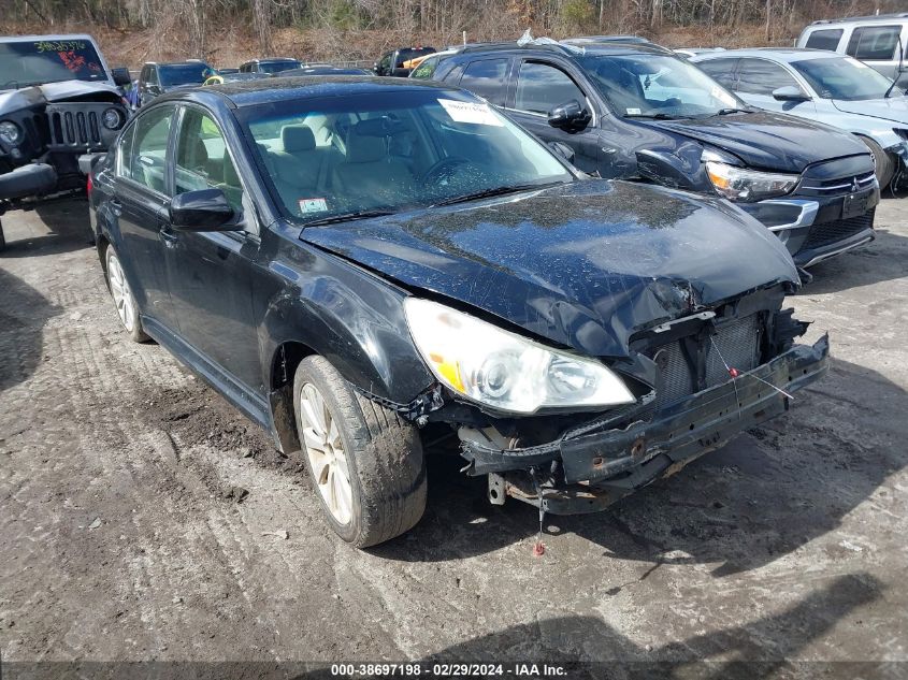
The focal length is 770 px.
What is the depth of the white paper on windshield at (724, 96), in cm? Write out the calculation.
Opposite edges: (716, 88), (739, 108)
True size ≈ 28.5 cm
Size in pixels = √((739 - 716)² + (108 - 88)²) = 30 px
Depth = focal length × true size / size in pixels = 770 × 28.5 / 30 = 731.5 cm
